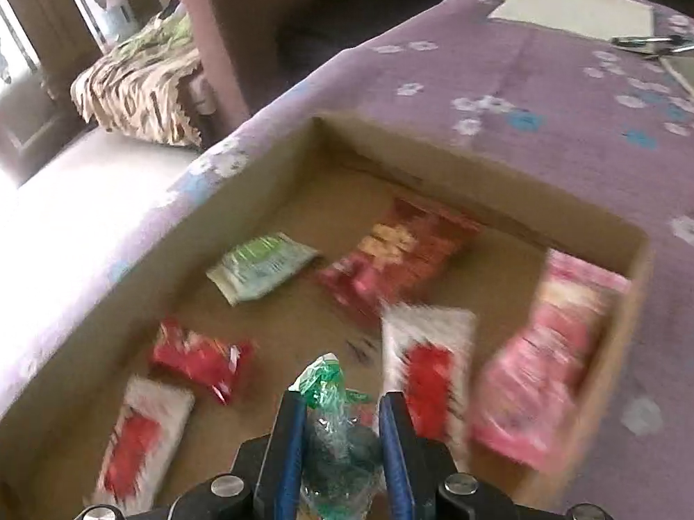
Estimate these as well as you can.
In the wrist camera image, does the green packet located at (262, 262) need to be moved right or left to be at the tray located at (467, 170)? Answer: right
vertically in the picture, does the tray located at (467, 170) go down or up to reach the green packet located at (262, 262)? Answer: down
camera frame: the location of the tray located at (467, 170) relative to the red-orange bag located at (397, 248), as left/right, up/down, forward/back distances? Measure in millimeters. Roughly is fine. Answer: 37 millimetres to the right; 41 millimetres up; 10 millimetres forward
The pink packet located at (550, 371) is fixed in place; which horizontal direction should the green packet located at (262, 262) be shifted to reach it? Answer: right
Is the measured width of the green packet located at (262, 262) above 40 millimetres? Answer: no
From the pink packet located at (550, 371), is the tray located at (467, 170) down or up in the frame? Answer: up
